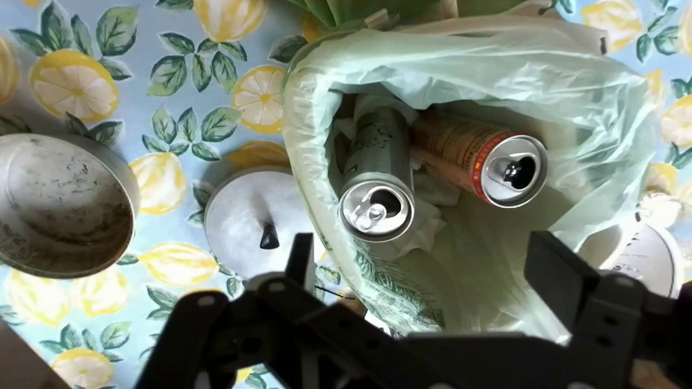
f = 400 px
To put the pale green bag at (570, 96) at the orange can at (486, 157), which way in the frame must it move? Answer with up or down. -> Down
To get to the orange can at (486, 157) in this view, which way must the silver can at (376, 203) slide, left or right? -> Right
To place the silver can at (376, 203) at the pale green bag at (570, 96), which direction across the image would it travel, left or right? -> Right
